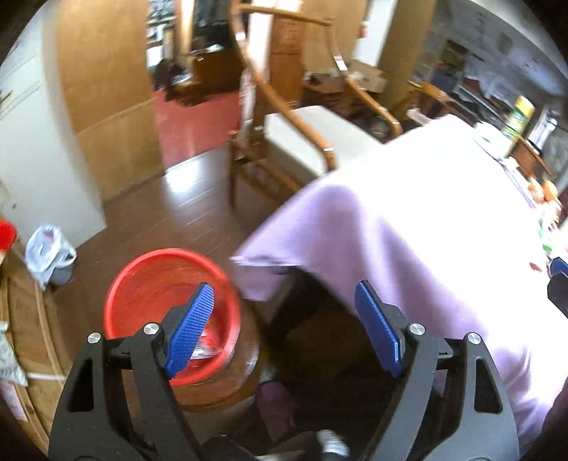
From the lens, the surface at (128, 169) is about 113.9 centimeters away.
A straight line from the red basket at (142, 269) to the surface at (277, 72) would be 84.7 centimeters long.
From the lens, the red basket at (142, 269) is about 30.4 centimeters away.
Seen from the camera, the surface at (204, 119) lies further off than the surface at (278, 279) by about 173.6 centimeters.
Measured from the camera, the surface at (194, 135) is 179.4 centimeters away.
